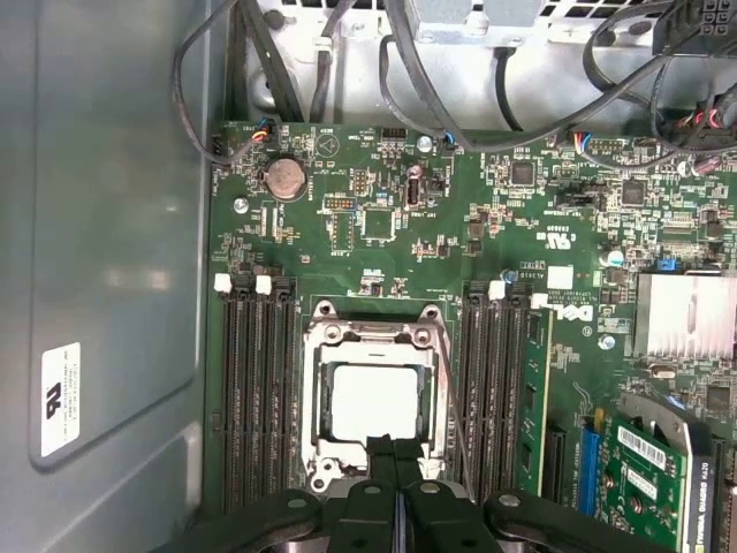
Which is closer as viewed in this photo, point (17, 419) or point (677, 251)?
point (17, 419)

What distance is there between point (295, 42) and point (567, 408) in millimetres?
253

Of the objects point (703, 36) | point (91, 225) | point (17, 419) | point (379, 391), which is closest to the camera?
point (17, 419)

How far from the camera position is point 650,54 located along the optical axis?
0.250 metres

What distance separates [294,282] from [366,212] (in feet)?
0.176

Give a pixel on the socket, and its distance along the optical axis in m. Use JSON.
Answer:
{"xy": [371, 393], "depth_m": 0.236}

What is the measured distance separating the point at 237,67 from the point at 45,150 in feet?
0.514

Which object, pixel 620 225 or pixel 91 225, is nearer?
pixel 91 225

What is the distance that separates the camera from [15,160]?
11.2cm

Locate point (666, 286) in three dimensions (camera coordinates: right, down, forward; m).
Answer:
(0.152, 0.002, 0.230)

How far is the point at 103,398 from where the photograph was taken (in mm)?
156

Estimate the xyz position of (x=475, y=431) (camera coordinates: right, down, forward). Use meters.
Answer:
(0.057, 0.079, 0.242)

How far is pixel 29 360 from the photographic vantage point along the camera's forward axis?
0.399 ft

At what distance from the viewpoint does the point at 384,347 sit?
0.777ft

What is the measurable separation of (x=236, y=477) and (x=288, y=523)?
0.165m

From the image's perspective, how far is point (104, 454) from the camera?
0.158 metres

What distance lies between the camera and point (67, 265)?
0.442ft

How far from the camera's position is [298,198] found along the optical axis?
0.242 metres
